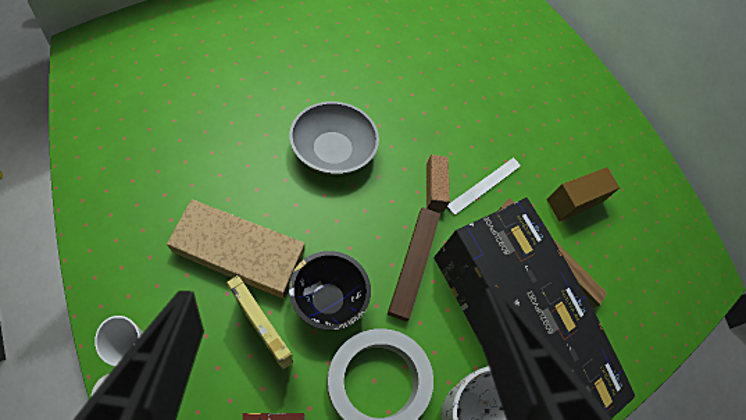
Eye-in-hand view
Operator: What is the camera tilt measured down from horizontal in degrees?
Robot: About 61°
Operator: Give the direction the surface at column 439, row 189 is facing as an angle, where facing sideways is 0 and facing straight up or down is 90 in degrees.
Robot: About 88°
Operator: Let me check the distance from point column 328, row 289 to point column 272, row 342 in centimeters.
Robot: About 11 centimetres
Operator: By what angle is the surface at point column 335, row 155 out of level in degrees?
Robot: About 1°
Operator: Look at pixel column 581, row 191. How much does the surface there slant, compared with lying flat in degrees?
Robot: About 0°
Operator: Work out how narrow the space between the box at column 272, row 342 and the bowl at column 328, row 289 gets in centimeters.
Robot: About 3 centimetres
